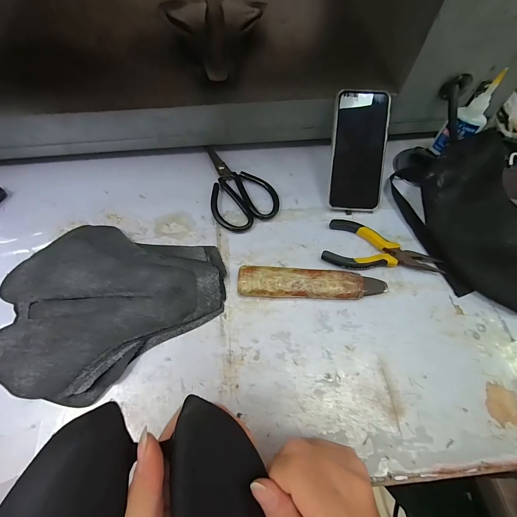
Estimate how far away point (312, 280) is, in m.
0.352
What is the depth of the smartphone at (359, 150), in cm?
40.6
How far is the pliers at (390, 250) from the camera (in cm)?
38.5
